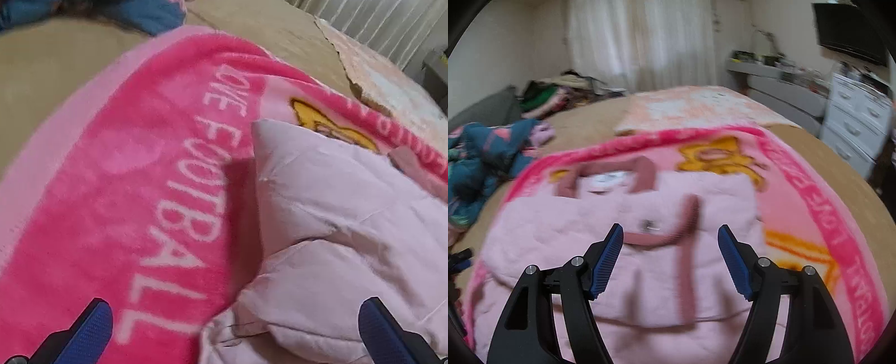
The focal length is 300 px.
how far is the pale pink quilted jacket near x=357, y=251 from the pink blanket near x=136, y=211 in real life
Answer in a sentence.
Measured point to point, the pink blanket near x=136, y=211 and the pale pink quilted jacket near x=357, y=251 are 0.154 m apart.
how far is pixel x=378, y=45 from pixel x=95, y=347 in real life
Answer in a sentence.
Measured point to point, pixel x=95, y=347 and pixel x=378, y=45 are 2.841 m apart.
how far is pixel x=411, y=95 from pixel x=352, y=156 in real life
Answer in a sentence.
Measured point to point, pixel x=352, y=156 and pixel x=411, y=95 are 1.065 m apart.
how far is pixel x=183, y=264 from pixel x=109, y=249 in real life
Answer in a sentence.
Measured point to point, pixel x=109, y=249 and pixel x=183, y=264 are 0.051 m apart.
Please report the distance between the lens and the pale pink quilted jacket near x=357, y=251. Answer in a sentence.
The pale pink quilted jacket near x=357, y=251 has a depth from the camera of 0.163 m.
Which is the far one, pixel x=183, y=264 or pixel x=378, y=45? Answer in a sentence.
Between pixel x=183, y=264 and pixel x=378, y=45, the object deeper in the scene is pixel x=378, y=45.
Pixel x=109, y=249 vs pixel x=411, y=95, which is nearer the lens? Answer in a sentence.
Out of pixel x=109, y=249 and pixel x=411, y=95, closest to the camera is pixel x=109, y=249.
